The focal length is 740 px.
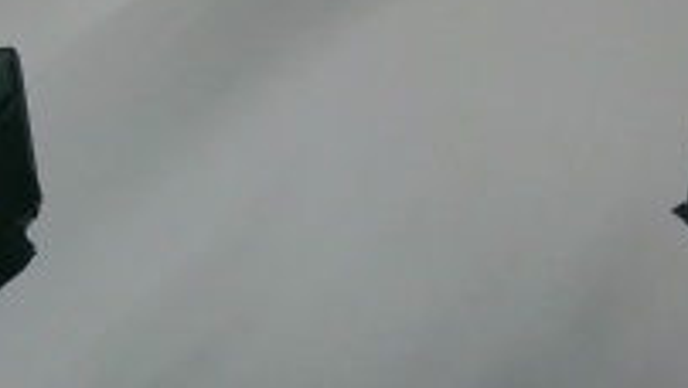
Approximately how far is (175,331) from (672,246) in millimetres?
107

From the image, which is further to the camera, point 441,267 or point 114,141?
point 114,141

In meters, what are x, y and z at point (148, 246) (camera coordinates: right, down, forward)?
(-0.048, 0.013, 0.183)

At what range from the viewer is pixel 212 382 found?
0.511 ft

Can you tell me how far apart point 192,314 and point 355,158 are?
0.056m

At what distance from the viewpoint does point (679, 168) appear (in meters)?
0.168

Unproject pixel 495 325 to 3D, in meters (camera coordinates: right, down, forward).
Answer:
(0.030, 0.026, 0.152)

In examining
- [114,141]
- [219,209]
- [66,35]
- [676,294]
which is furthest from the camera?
[66,35]

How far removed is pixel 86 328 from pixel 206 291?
0.029 metres

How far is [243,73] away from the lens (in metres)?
0.220

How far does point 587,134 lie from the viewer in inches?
7.04

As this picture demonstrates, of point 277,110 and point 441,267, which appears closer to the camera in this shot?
point 441,267

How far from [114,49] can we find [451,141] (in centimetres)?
12.3

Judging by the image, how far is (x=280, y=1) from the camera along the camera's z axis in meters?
0.241

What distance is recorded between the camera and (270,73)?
218mm

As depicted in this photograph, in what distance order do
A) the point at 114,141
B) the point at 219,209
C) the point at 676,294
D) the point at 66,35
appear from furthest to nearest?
the point at 66,35, the point at 114,141, the point at 219,209, the point at 676,294

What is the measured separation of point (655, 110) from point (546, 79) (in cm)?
2.8

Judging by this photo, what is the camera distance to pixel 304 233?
176 mm

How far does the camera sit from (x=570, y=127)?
0.181m

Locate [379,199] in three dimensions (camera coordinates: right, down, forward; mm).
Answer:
(8, 1, 179)

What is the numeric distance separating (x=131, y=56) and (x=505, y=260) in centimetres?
14.3

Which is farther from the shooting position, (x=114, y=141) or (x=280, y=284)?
(x=114, y=141)

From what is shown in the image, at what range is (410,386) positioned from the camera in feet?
0.484
